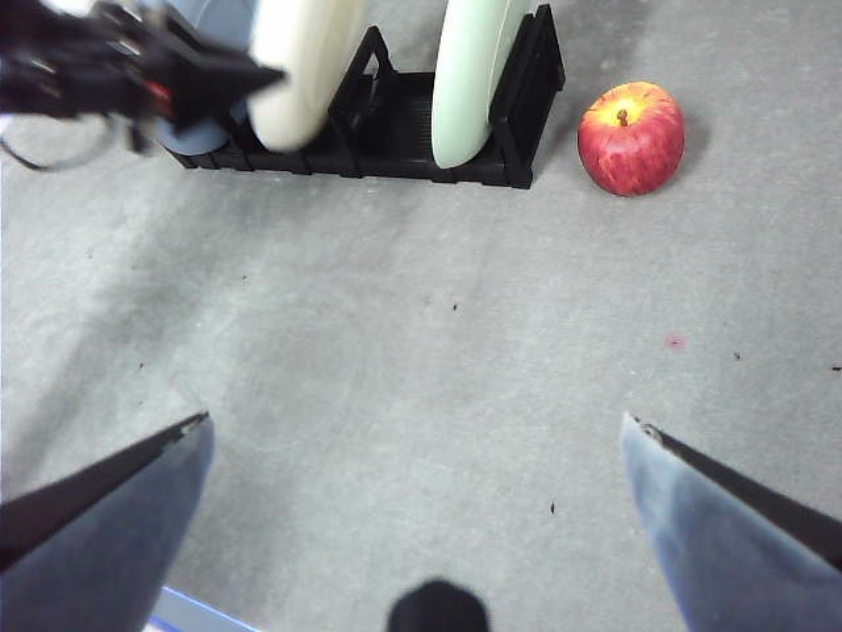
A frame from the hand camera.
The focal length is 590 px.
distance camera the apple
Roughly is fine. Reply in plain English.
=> 40 centimetres, roughly.
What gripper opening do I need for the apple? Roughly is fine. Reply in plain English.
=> Close to 7 centimetres.
